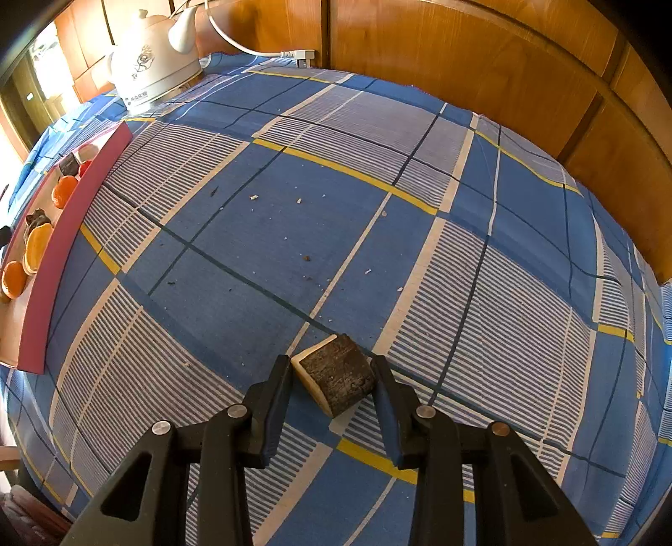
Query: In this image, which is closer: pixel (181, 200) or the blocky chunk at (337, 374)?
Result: the blocky chunk at (337, 374)
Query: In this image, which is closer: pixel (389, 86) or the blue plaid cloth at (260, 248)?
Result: the blue plaid cloth at (260, 248)
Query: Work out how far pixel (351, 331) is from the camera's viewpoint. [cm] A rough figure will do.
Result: 13 cm
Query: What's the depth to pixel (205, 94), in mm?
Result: 241 mm
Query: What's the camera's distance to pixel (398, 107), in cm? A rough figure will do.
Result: 22 cm
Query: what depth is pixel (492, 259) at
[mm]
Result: 151 mm
